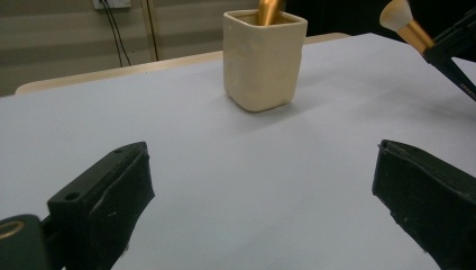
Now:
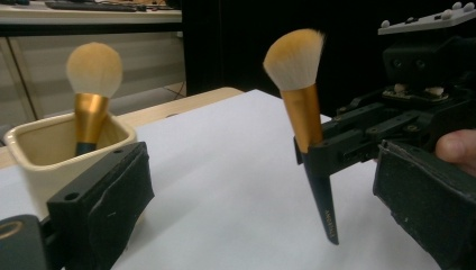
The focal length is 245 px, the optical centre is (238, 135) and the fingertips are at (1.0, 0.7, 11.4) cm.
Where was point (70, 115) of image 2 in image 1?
[252, 11]
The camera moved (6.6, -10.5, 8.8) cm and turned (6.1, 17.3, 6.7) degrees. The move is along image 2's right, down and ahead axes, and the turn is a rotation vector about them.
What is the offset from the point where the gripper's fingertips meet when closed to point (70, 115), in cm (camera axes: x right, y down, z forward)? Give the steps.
In image 1: (252, 11)
Lens distortion: small
Without the rotation = (252, 11) rotated by (-6.1, -17.3, -6.7) degrees = (165, 42)
Disparity in x = 165 - 70 = 95 px
Pixels from centre = 165 - 238 = -73 px
Depth = (focal length * move right - pixels from centre * move ahead) / disparity = (245 * 6.6 - (-73) * 8.8) / 95 = (1617 - (-642.4)) / 95 = 2259.4 / 95 = 23.8 cm
Right of the camera ~ -16.6 cm
Down from the camera ~ -1.9 cm
From the fingertips = (right, down, depth) - fingertips = (-16.6, -1.9, 23.8) - (1.0, 0.7, 11.4) = (-17.6, -2.6, 12.4) cm
Between the fingers? no
